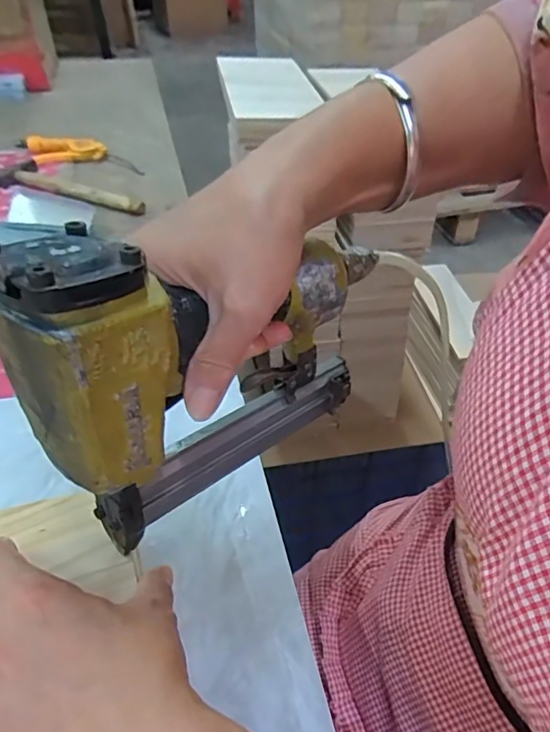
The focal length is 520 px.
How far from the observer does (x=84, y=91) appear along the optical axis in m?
1.331

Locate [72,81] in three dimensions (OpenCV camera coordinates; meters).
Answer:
(-0.434, -0.592, 1.345)

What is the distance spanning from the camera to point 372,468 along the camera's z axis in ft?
2.949

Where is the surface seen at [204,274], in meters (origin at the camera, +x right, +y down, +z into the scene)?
(-0.031, -0.037, 0.255)

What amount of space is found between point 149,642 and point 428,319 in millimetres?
632

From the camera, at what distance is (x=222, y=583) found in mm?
341

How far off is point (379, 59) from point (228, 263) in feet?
7.040

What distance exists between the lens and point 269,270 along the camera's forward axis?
0.833 ft

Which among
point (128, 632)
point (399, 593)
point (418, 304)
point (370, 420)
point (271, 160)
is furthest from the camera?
point (370, 420)

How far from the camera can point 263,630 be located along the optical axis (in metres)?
0.314

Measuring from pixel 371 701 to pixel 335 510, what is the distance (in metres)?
0.588

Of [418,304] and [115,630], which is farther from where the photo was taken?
[418,304]

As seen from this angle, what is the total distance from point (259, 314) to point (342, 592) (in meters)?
0.263

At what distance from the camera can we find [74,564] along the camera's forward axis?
0.290m

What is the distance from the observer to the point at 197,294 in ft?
0.858

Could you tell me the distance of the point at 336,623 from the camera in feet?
1.261

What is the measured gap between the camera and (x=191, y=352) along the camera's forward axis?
26.2cm

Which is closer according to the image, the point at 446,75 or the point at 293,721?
the point at 293,721

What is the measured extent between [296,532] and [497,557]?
0.770 meters

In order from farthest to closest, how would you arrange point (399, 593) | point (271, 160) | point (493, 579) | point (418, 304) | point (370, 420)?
point (370, 420) > point (418, 304) > point (399, 593) > point (271, 160) > point (493, 579)

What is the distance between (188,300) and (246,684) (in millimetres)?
229

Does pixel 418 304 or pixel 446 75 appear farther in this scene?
pixel 418 304

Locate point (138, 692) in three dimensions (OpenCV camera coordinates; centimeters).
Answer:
(-5.5, 13.1, 18.6)
